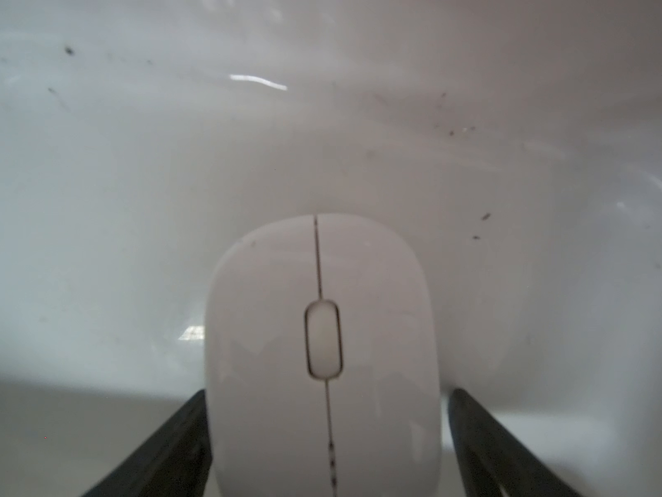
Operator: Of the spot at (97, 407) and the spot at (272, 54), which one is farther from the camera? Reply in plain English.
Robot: It would be the spot at (97, 407).
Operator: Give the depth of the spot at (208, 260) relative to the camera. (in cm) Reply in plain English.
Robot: Roughly 8.5 cm from the viewpoint.
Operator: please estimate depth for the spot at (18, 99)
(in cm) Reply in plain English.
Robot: Its depth is about 7.2 cm.
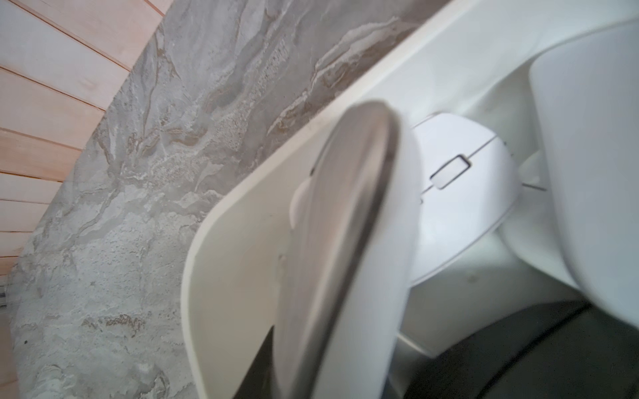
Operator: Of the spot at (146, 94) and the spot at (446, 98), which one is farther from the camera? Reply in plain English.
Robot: It would be the spot at (146, 94).
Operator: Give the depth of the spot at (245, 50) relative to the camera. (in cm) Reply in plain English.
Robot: Roughly 18.3 cm from the viewpoint.
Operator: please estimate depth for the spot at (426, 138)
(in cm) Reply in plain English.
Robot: Its depth is about 9.8 cm.
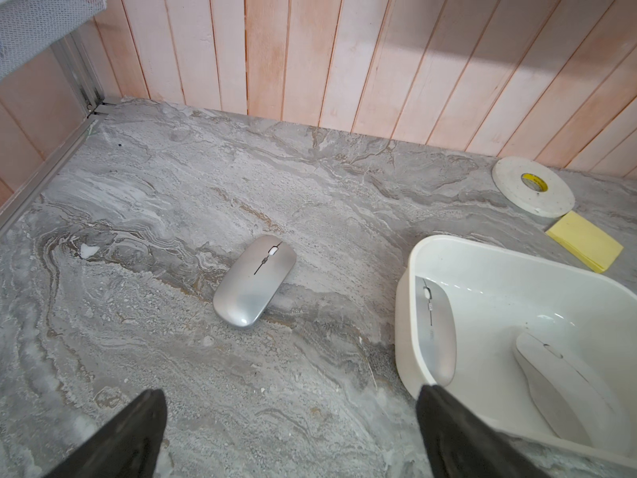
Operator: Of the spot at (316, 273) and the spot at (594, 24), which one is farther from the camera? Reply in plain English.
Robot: It would be the spot at (594, 24).
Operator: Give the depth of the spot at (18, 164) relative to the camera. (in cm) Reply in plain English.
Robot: Roughly 35.8 cm from the viewpoint.
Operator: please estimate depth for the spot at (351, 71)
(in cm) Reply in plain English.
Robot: Its depth is about 45.1 cm.
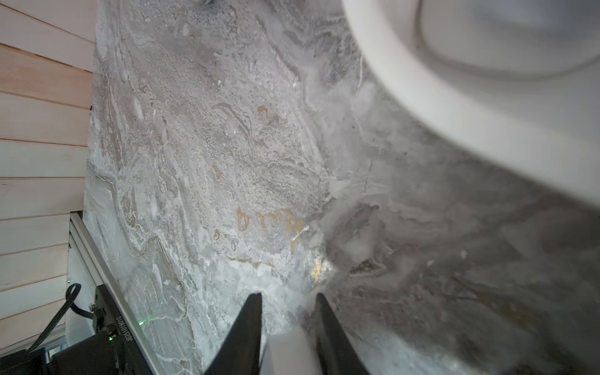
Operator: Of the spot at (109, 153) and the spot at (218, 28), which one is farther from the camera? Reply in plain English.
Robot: It would be the spot at (109, 153).
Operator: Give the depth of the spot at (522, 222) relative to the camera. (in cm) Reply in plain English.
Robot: Roughly 7.5 cm from the viewpoint.
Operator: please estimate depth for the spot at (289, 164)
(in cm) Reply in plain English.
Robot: Its depth is about 13.0 cm.
